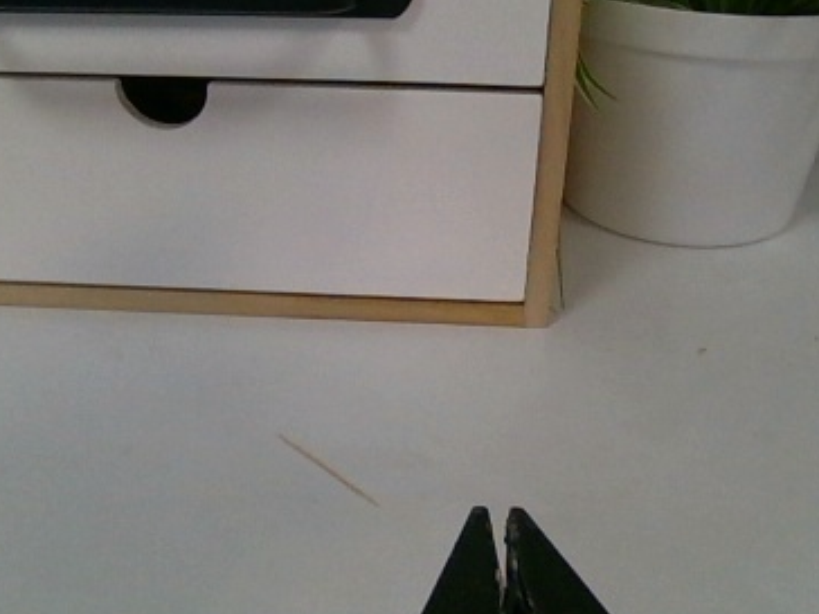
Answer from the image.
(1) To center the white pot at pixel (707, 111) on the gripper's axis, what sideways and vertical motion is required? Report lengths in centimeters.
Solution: Right 14.9 centimetres; down 6.6 centimetres.
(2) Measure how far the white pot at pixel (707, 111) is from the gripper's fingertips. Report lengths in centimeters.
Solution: 41.5 centimetres.
